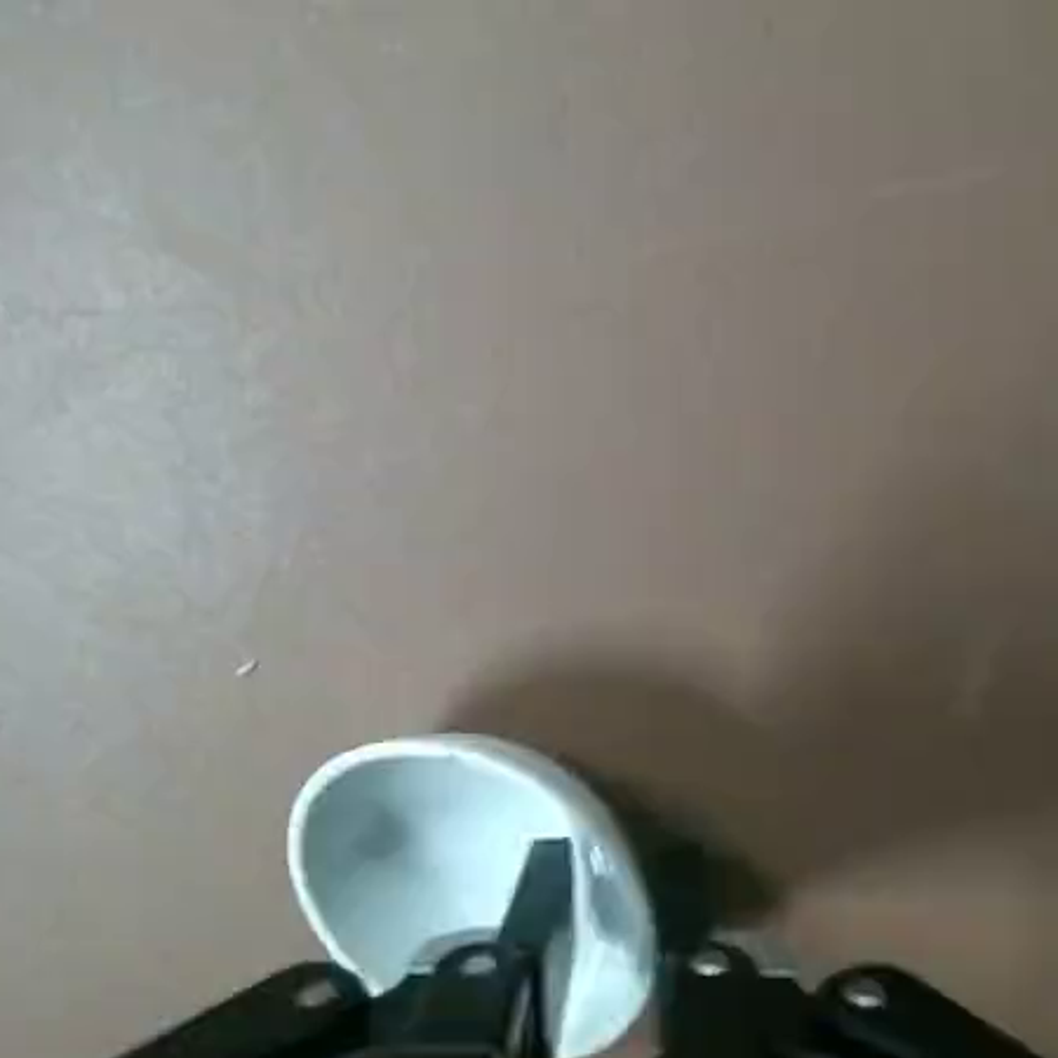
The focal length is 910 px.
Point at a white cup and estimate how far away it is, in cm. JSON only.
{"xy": [412, 833], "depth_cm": 15.4}
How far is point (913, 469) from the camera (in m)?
0.127
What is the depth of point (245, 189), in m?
0.129
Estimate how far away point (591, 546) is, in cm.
14.2
